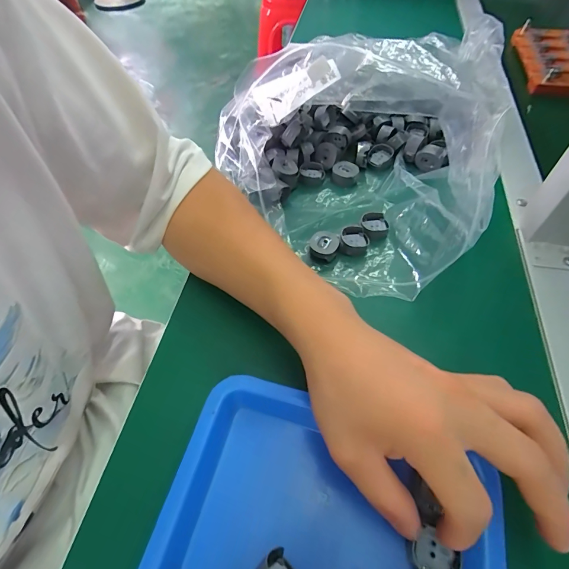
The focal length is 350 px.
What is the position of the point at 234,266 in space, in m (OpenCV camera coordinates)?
(-0.039, -0.014, 0.265)

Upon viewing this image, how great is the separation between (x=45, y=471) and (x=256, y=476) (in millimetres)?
149

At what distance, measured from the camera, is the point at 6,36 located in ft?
0.558

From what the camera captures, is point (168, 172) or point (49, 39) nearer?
point (49, 39)

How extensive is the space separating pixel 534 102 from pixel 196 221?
0.510 metres

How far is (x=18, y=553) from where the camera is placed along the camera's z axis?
0.277 meters

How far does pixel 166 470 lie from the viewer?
258mm

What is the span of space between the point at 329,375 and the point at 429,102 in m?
0.344

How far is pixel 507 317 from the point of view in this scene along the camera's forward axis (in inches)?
13.09

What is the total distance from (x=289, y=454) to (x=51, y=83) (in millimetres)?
271

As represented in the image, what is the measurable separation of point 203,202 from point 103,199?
0.244 feet

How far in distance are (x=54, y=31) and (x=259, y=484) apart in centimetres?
30.6

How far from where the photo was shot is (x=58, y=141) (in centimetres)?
20.7

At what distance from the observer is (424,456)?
16.6cm

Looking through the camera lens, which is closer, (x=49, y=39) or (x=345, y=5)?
(x=49, y=39)

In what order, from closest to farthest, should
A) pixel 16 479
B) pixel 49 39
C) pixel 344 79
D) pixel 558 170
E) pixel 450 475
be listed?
pixel 450 475 → pixel 49 39 → pixel 16 479 → pixel 558 170 → pixel 344 79

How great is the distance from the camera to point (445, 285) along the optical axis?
1.230 feet

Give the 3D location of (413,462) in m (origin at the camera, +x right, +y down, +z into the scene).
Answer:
(0.061, 0.085, 0.170)

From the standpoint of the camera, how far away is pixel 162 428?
0.268m

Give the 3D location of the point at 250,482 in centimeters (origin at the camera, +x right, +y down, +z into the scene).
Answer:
(-2.3, 13.1, 23.2)

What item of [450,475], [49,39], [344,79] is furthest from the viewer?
[344,79]

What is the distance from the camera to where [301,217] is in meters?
0.351

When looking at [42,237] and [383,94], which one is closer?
[42,237]
